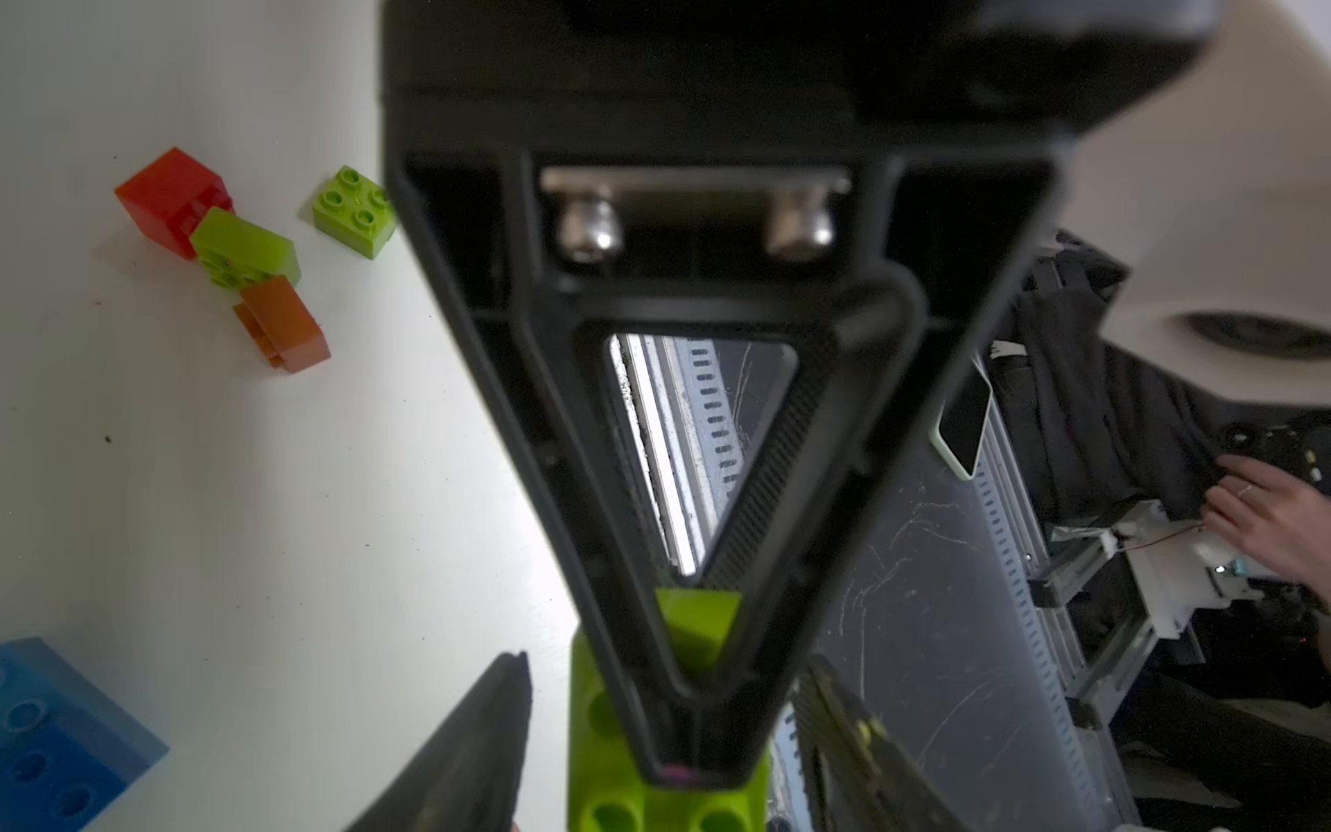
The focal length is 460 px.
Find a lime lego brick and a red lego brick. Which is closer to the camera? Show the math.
Lime lego brick: at (353, 209), depth ≈ 24.9 cm
Red lego brick: at (173, 192), depth ≈ 20.2 cm
Comparison: 20.2 < 24.9
Closer to the camera: red lego brick
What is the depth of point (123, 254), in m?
0.212
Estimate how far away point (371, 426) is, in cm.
24.7
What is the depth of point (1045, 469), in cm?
71.4
